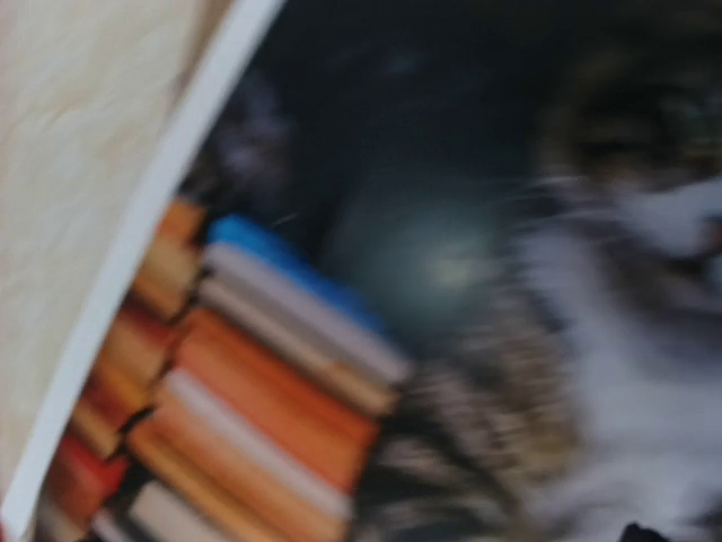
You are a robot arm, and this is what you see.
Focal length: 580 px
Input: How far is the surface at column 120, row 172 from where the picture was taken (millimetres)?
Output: 227 millimetres
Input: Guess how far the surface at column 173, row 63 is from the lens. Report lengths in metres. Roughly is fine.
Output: 0.22 metres
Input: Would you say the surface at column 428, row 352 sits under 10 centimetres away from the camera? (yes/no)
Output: no
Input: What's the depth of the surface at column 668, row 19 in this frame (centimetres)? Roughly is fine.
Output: 14 centimetres
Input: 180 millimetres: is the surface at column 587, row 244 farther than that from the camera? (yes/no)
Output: no
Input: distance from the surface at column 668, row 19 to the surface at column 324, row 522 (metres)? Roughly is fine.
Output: 0.17 metres
